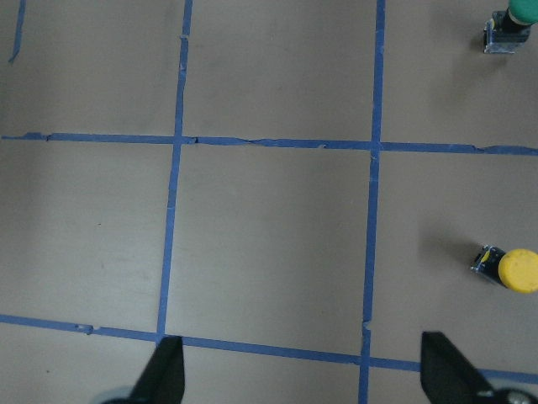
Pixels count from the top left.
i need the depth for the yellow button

Around 13.4 inches.

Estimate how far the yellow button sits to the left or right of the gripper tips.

Right by 8.0 inches.

